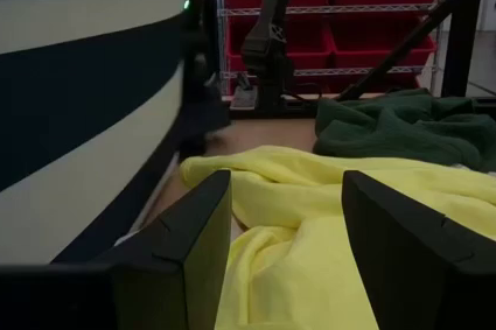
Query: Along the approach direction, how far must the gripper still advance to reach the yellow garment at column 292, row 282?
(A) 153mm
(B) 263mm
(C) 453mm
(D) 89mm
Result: D
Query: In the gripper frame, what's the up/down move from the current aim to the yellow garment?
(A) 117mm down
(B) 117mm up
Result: A
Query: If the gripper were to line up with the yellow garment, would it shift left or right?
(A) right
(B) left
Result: A
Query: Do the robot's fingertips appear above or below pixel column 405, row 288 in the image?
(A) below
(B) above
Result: B
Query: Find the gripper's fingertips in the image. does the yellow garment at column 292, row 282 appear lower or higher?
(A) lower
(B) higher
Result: A
